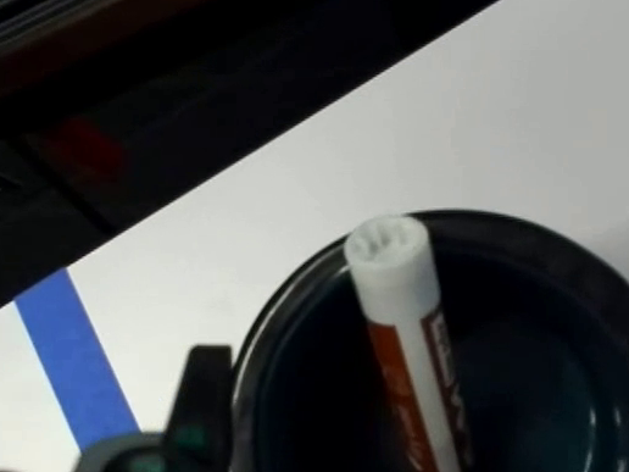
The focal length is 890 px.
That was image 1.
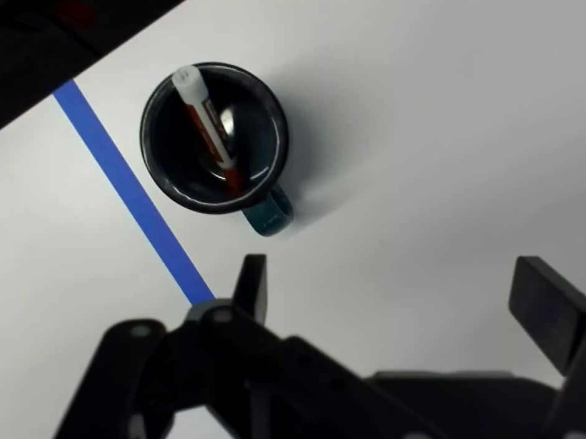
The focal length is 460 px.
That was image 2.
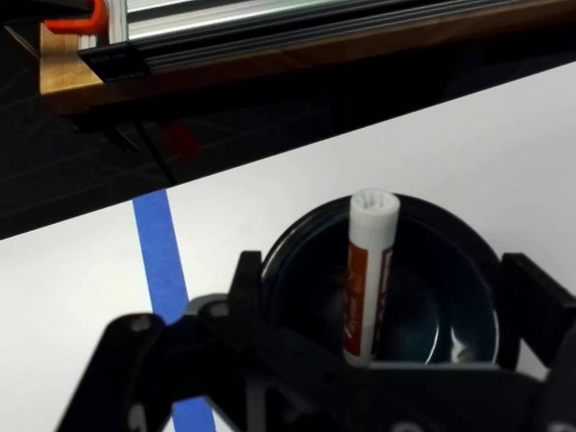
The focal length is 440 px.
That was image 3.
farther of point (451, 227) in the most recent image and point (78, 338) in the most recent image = Point (78, 338) in the most recent image
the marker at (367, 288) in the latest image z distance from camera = 181 millimeters
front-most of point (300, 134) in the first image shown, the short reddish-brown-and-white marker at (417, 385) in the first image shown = The short reddish-brown-and-white marker at (417, 385) in the first image shown
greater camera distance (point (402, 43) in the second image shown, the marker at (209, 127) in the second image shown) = Point (402, 43) in the second image shown
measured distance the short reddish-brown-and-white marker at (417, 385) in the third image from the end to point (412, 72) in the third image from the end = 137 millimeters
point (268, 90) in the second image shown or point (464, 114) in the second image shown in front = Point (268, 90) in the second image shown
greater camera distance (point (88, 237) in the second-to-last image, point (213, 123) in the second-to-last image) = Point (88, 237) in the second-to-last image
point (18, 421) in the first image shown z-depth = 322 millimeters
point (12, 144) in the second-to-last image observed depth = 424 millimeters
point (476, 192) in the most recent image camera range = 270 millimeters
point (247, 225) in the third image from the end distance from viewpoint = 314 millimeters
